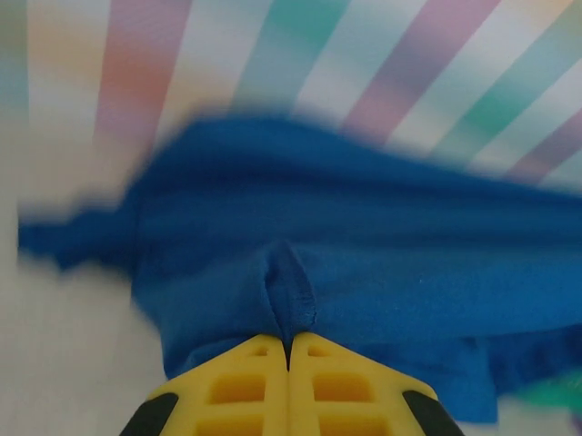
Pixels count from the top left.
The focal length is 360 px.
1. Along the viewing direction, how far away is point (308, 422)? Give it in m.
Around 0.056 m.
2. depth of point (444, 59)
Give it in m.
Around 0.502 m.
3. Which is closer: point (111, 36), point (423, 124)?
Point (111, 36).
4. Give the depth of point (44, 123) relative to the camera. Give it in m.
Around 0.519 m.
